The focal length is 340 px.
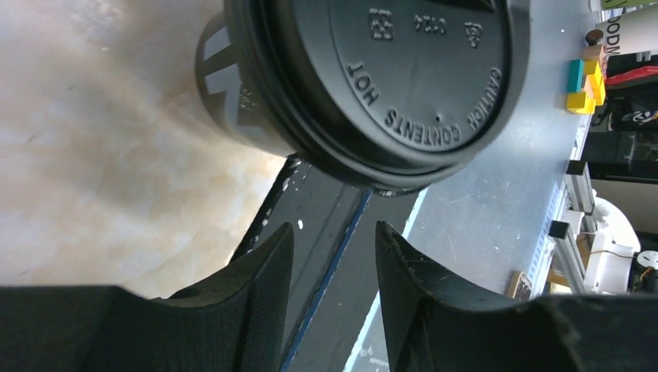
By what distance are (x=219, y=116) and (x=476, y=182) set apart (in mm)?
286

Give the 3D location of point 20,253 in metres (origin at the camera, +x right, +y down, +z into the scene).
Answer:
(-0.109, 0.023, 0.115)

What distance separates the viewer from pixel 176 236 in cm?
15.1

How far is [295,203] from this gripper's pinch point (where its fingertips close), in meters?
0.051

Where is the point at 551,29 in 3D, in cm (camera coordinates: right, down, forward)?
(29.6, -21.5, 45.3)

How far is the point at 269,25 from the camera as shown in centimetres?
6.4

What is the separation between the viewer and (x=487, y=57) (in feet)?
0.284

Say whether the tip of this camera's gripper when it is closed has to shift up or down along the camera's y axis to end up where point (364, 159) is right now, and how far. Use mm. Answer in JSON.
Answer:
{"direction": "up", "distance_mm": 25}

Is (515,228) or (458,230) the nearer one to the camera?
(458,230)

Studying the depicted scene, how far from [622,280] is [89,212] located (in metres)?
0.941

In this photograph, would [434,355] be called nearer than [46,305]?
No

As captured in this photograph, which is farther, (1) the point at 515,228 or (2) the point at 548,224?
(2) the point at 548,224

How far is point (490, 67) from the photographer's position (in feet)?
0.285

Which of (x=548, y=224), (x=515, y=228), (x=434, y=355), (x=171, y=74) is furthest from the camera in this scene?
(x=548, y=224)

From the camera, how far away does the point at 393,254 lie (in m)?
0.105

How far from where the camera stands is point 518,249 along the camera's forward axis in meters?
0.467

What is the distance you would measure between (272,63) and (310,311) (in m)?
0.176

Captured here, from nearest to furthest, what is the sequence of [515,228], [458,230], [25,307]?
[25,307] < [458,230] < [515,228]

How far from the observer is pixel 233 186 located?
0.168 m

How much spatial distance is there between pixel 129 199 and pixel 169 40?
6.8cm

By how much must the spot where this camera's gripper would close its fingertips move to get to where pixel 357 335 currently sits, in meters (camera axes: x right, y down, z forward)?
(0.017, 0.089, 0.093)

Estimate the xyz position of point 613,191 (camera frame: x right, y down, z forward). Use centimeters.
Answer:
(189.8, 3.4, 225.4)

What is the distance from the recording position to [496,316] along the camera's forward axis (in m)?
0.044

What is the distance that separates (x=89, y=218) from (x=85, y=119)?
3.7 centimetres

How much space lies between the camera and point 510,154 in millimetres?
407

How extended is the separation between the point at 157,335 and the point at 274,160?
14.4 centimetres

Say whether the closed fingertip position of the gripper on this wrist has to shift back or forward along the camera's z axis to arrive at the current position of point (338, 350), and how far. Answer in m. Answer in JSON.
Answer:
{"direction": "forward", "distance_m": 0.080}
